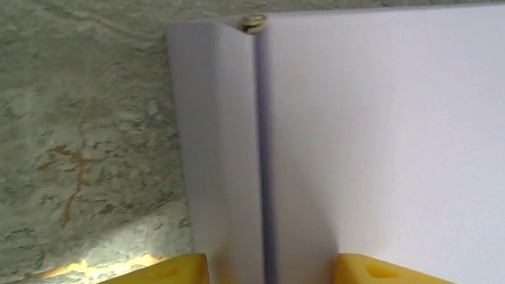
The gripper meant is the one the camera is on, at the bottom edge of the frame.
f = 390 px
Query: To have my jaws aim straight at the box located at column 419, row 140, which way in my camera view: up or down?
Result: Up.
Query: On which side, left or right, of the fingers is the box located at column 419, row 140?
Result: Right.
